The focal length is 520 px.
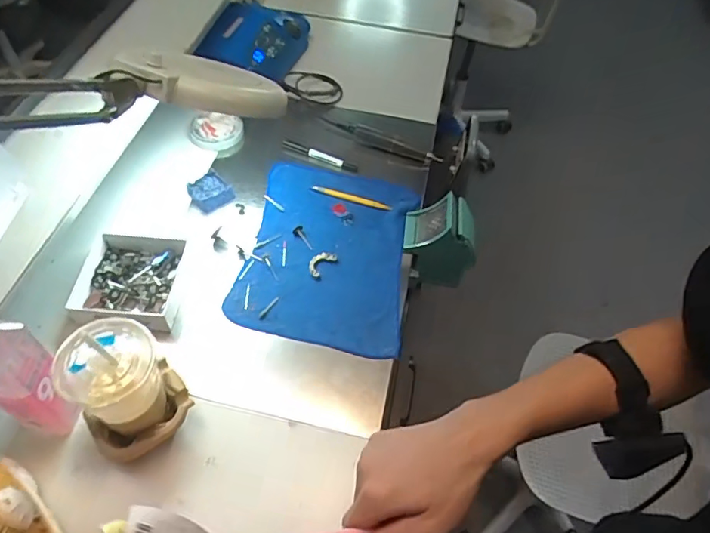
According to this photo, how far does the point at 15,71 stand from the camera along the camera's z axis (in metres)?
2.195

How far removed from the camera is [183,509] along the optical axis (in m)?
0.581

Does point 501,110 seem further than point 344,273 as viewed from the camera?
Yes

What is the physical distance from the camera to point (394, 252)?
0.819 m

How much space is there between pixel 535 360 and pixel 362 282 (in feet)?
1.810

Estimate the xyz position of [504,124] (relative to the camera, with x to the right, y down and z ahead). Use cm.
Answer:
(62.3, -59.6, 221.1)

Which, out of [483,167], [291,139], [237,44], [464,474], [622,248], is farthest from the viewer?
[483,167]

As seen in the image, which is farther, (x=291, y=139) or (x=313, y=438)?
(x=291, y=139)

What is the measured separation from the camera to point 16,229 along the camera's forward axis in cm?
66.6

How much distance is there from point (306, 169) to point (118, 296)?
38.4 cm

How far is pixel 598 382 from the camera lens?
0.440 m

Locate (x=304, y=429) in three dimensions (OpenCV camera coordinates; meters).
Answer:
(-0.063, 0.201, 0.645)

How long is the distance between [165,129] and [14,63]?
5.882 ft

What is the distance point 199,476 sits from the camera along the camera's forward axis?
0.602 m

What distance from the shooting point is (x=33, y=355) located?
537 millimetres

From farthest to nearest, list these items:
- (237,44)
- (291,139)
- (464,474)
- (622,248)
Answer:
(622,248)
(237,44)
(291,139)
(464,474)

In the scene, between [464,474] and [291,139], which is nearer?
[464,474]

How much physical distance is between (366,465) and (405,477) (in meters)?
0.035

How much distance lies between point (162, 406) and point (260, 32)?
78.3cm

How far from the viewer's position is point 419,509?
38.8 centimetres

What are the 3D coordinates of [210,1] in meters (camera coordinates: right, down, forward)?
(-0.351, -0.642, 1.252)

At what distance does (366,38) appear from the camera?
1261mm

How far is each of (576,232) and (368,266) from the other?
115.3 centimetres
